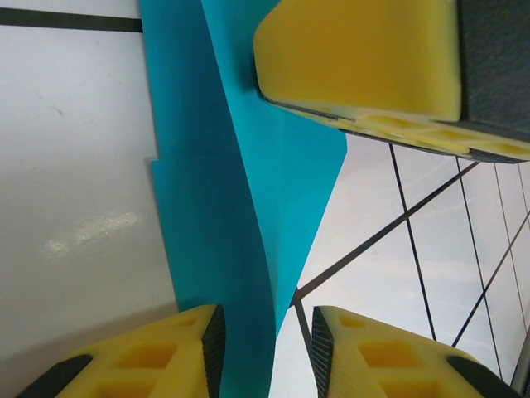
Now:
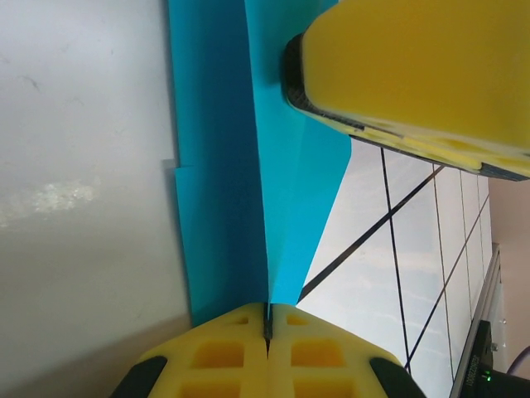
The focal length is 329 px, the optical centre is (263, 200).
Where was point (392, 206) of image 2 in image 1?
[408, 207]
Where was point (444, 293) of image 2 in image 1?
[484, 300]
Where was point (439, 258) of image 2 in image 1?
[474, 262]
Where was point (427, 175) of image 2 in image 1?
[453, 175]
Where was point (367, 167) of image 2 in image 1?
[374, 168]
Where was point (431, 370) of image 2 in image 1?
hidden
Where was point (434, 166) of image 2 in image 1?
[460, 164]
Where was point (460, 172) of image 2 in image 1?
[497, 170]
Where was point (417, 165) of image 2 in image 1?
[438, 164]
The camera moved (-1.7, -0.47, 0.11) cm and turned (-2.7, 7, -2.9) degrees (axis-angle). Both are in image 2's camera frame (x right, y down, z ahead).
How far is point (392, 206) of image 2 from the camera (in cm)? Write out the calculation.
Same point in image 1: (408, 207)
Lens distortion: small
With the camera's turn undone = (408, 207) rotated by (2.7, -7, 2.9) degrees = (362, 198)
Parallax in x = 362 - 392 = -30 px
Pixels from centre = 362 - 263 = 99 px
Depth = (focal length × move right - pixels from centre × move ahead) / parallax = (329 × (-1.7) - 99 × 0.11) / (-30) = (-559.3 - 10.89) / (-30) = -570.19 / (-30) = 19.0 cm
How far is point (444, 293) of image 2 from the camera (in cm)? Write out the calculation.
Same point in image 1: (484, 300)
Lens distortion: small
With the camera's turn undone = (484, 300) rotated by (2.7, -7, 2.9) degrees = (423, 286)
Parallax in x = 423 - 444 = -21 px
Pixels from centre = 423 - 263 = 160 px
Depth = (focal length × move right - pixels from centre × move ahead) / parallax = (329 × (-1.7) - 160 × 0.11) / (-21) = (-559.3 - 17.6) / (-21) = -576.9 / (-21) = 27.5 cm
